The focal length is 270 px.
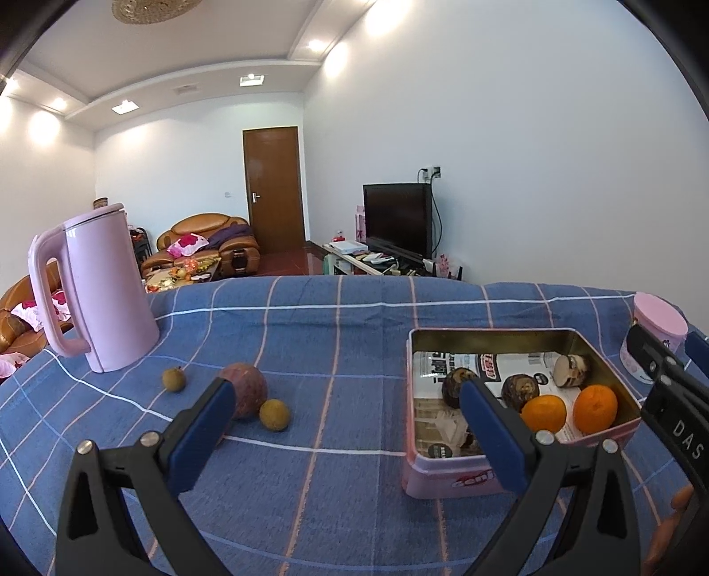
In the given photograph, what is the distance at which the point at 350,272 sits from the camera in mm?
2108

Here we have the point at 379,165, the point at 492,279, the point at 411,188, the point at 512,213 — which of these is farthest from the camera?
the point at 379,165

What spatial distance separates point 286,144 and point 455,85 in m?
3.358

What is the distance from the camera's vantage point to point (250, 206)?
3.856 m

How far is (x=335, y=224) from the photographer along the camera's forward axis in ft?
10.485

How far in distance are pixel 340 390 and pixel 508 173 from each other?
1278 millimetres

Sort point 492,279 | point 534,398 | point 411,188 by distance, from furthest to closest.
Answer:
point 411,188, point 492,279, point 534,398

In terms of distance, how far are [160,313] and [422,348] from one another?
16.01 inches

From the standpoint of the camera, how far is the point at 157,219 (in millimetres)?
3274

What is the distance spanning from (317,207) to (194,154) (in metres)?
2.159

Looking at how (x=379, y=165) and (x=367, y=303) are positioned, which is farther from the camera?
(x=379, y=165)

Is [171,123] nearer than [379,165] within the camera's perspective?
No

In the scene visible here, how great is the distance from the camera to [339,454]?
0.181 m

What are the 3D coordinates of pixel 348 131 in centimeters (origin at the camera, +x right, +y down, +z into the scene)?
(1.8, -174.8, 237.7)

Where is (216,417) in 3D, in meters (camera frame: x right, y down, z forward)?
(-0.047, 0.041, 0.084)

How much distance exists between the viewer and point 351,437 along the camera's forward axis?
0.646 feet

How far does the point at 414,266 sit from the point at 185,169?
3.770m

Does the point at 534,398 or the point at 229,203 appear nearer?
the point at 534,398

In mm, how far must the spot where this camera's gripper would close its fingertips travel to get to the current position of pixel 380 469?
94

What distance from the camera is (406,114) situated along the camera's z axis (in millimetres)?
1534

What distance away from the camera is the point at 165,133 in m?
2.863

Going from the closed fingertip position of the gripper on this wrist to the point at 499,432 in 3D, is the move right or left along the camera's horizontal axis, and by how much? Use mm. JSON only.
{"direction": "right", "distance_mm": 50}

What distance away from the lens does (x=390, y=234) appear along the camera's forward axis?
1.826m

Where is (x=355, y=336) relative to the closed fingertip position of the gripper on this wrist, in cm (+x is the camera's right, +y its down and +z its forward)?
(1.0, 0.3, 17.3)

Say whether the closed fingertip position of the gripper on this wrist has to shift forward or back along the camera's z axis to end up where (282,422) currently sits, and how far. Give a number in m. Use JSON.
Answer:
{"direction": "forward", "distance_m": 0.071}

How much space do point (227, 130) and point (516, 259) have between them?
4231 mm

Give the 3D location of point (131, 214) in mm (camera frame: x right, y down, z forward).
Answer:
(-3321, -1367, 3045)
